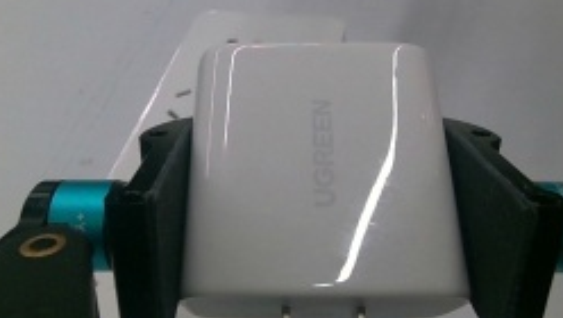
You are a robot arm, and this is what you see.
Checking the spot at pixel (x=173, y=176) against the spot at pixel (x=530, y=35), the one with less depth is the spot at pixel (x=173, y=176).
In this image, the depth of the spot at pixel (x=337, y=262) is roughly 8.9 cm.
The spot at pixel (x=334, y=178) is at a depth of 9.5 cm.
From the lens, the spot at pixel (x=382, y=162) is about 9.6 cm away.
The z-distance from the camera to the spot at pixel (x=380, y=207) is 9.3 cm.
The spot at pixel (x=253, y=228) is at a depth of 9.1 cm.
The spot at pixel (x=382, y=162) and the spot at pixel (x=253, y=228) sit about 2.8 cm from each other.
